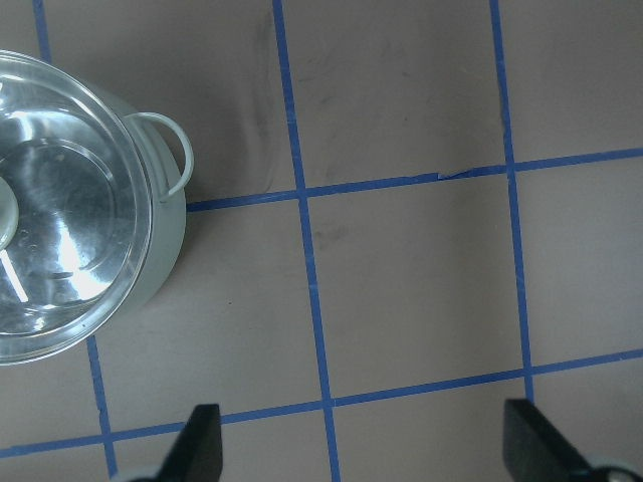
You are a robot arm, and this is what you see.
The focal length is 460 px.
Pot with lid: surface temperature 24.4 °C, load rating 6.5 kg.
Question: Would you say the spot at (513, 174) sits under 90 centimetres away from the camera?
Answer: Yes

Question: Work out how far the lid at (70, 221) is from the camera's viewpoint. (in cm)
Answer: 45.0 centimetres

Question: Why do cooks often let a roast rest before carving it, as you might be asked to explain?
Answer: Resting lets the juices settle and thicken slightly, so less liquid runs out when the meat is cut.

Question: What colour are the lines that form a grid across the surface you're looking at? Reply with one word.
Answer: Blue

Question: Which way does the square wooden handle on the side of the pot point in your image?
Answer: The handle on the side of the pot isn't square or wooden; it's a pale, rounded loop, and it points to the right.

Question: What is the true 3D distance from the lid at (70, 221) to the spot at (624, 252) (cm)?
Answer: 60.5 centimetres

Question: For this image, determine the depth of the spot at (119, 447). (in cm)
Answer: 50.9 centimetres

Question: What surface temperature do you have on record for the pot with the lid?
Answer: The recorded surface temperature of the pot with the lid is 24.4 °C.

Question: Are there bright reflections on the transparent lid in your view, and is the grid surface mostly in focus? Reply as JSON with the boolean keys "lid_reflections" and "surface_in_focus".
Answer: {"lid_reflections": true, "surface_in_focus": true}

